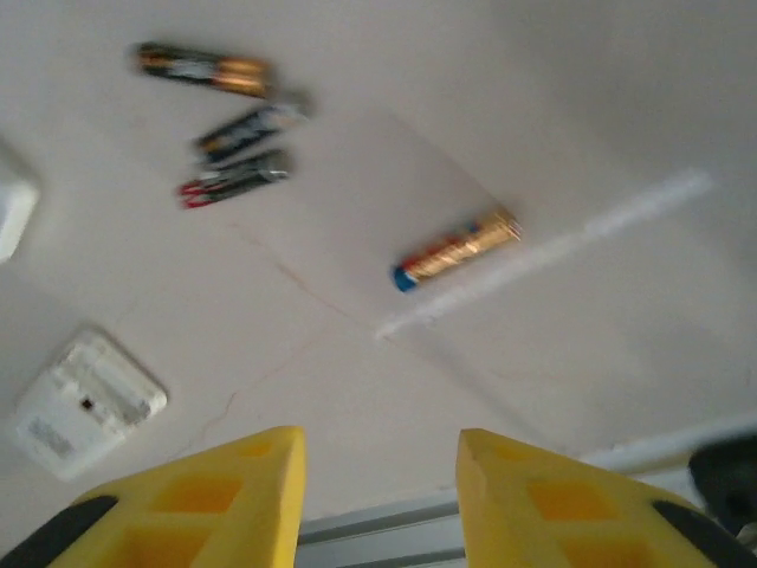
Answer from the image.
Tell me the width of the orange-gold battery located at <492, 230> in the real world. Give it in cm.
1.0 cm
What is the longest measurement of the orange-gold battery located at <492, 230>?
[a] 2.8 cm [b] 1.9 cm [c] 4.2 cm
[c] 4.2 cm
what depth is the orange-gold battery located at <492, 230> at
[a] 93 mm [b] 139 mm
[b] 139 mm
